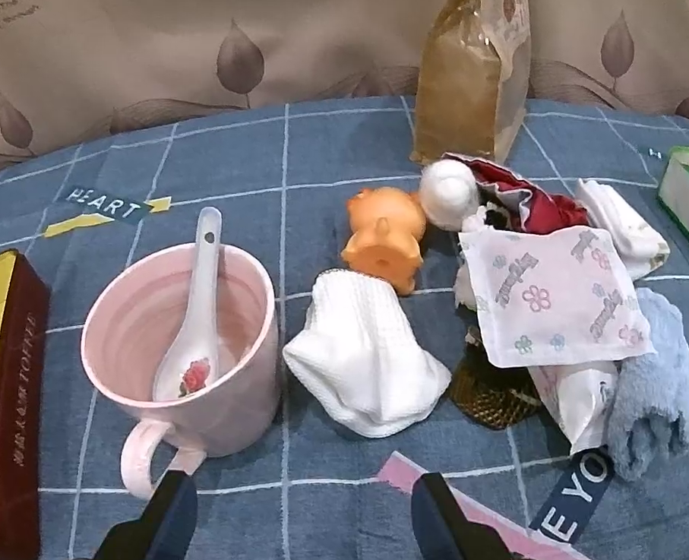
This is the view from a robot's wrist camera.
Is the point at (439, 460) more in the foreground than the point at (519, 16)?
Yes.
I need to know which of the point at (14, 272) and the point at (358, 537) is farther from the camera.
The point at (14, 272).
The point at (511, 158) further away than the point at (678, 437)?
Yes.
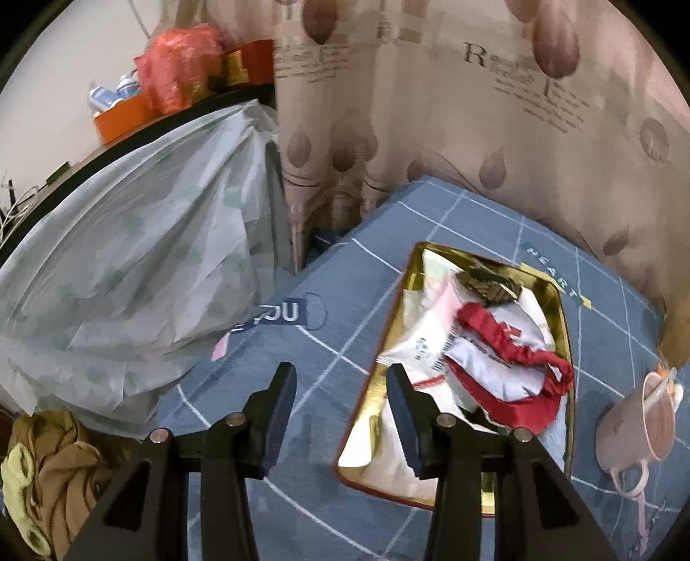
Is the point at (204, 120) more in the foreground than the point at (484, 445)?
No.
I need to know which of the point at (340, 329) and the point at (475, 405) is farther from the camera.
The point at (340, 329).
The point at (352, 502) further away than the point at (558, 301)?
No.
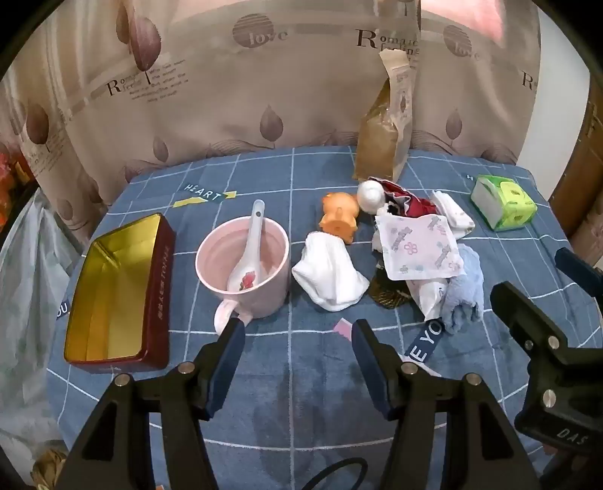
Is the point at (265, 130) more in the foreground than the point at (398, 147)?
No.
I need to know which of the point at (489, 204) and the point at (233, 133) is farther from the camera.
The point at (233, 133).
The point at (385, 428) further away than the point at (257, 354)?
No.
